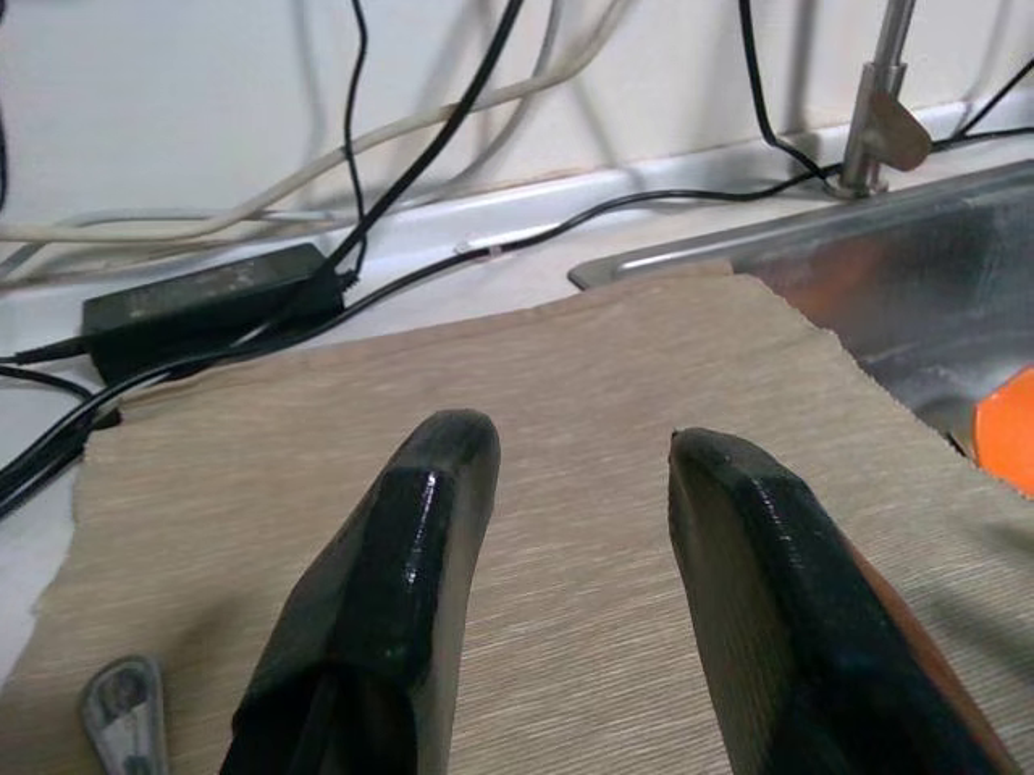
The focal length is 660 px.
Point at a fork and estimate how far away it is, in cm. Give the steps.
Pixel: (121, 717)
Endpoints: (83, 720), (163, 714)
Apparent span = sqrt((163 - 83)^2 + (720 - 714)^2) = 80 px
Actual span ≈ 2.4 cm
Depth = focal length * actual span / apparent span = 660 * 2.4 / 80 = 19.8 cm
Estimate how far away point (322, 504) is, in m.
0.254
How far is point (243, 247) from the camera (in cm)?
39.2
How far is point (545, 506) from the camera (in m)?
0.245
